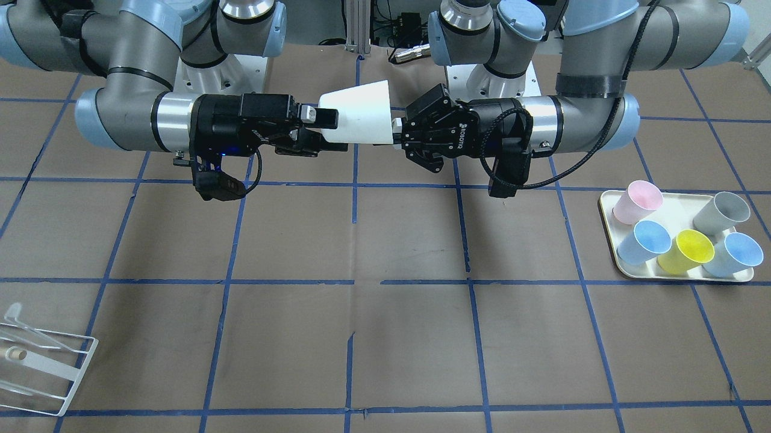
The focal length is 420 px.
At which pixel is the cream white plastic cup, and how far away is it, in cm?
(365, 117), 48.1 cm
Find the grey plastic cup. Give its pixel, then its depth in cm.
(720, 214), 89.2 cm
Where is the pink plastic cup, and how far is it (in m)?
(641, 198), 0.934 m
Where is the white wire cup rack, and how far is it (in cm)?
(82, 359), 74.6 cm
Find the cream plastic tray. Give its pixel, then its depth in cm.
(615, 230), 93.9 cm
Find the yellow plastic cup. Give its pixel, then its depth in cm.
(691, 248), 87.4 cm
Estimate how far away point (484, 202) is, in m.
0.959
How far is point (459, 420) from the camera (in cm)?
73.3
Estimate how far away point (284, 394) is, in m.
0.741
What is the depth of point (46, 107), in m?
1.038
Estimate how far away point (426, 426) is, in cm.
72.3
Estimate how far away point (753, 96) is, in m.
1.174
